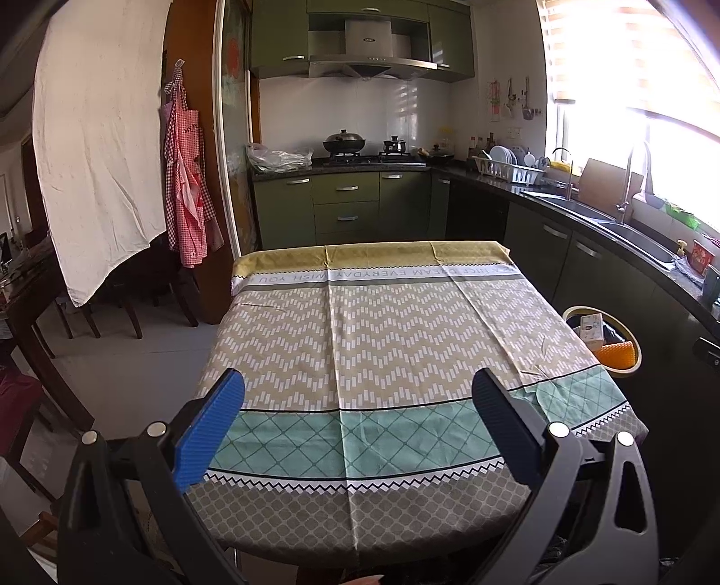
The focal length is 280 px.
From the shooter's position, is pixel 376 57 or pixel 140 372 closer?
pixel 140 372

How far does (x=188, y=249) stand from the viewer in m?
1.147

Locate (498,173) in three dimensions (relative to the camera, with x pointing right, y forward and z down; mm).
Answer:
(863, 1417, -744)

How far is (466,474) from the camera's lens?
0.212m

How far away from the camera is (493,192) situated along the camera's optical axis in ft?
3.924

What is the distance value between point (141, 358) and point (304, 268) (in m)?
1.438

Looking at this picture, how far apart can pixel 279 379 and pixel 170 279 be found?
1.503 meters

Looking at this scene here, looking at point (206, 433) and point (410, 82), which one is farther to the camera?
point (410, 82)

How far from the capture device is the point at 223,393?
3.58 inches

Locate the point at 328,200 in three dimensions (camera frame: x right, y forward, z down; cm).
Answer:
(-19.8, 183.5, -65.2)

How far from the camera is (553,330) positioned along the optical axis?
0.382m

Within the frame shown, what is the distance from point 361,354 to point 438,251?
359 millimetres

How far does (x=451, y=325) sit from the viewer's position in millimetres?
410

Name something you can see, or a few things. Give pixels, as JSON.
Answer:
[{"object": "white sheet", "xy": [99, 149]}]

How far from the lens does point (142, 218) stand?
0.853m

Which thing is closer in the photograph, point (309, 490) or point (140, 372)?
point (309, 490)

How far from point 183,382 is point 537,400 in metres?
1.446

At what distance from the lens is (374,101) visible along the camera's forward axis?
1917 millimetres
